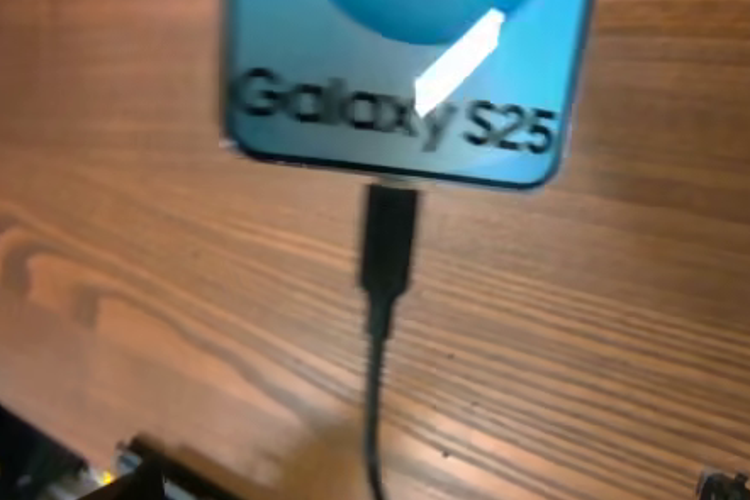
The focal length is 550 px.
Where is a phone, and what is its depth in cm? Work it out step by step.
Position in the image: (404, 72)
Edges: (221, 93), (574, 93)
Size in the image = 574 − 221 = 353 px
True size ≈ 6.7 cm
Depth = focal length × true size ÷ size in the image = 550 × 6.7 ÷ 353 = 10.4 cm
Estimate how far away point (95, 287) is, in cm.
49.9
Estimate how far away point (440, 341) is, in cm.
32.5
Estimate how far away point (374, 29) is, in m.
0.10
